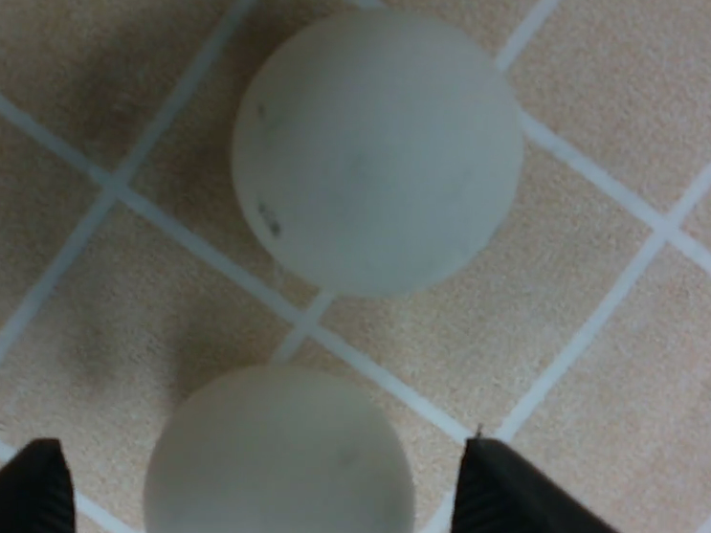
The breadth of the ball located at (378, 143) is about 3.8 centimetres.
